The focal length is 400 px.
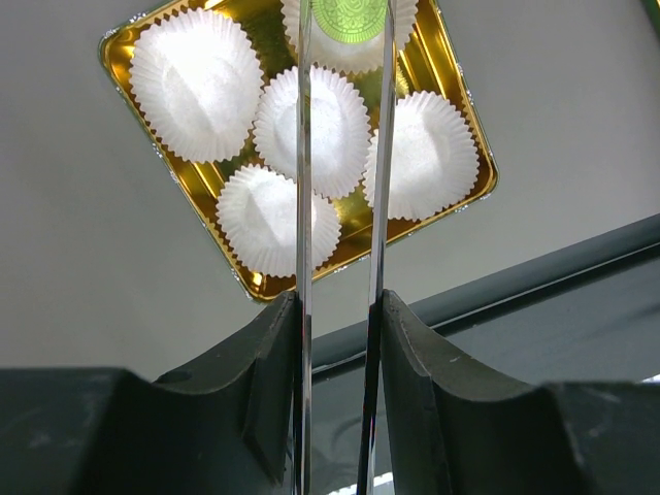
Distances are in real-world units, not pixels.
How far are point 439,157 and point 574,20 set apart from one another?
136mm

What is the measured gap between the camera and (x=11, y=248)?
10.92 inches

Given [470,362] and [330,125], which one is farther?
[330,125]

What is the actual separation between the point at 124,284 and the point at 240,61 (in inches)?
7.08

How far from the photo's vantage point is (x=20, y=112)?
0.821ft

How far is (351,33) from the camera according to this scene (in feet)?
0.74

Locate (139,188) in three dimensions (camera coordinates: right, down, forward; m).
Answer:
(-0.133, -0.041, 0.273)

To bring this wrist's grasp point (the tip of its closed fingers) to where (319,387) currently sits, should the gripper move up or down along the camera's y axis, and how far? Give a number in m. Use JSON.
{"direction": "down", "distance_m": 0.098}

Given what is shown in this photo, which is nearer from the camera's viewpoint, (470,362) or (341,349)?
(470,362)

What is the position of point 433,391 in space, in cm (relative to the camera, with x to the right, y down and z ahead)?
(1.6, 2.3, 6.4)

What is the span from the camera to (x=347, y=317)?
32.3cm

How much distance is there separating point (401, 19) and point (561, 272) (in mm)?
241

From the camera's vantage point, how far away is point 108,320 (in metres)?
0.30

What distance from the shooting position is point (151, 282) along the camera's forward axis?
296 millimetres

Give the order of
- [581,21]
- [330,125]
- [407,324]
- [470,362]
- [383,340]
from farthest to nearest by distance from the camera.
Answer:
[581,21] → [330,125] → [383,340] → [407,324] → [470,362]

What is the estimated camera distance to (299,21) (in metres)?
0.22

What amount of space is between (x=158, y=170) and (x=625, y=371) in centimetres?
42.6

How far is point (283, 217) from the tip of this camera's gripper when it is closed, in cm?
11.9

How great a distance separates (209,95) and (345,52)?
0.08m

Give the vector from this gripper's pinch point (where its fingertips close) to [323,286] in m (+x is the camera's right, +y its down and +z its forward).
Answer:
(-0.010, 0.010, 0.163)

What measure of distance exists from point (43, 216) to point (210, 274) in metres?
0.12

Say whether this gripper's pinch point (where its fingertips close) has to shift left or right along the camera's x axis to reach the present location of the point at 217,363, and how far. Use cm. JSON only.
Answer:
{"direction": "left", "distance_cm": 2.5}

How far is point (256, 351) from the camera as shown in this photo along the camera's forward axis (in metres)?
0.09

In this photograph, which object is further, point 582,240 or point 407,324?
point 582,240

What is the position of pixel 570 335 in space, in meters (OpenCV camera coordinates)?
(0.203, 0.076, 0.345)

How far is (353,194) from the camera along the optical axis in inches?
10.20

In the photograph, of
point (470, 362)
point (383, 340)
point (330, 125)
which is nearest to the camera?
point (470, 362)
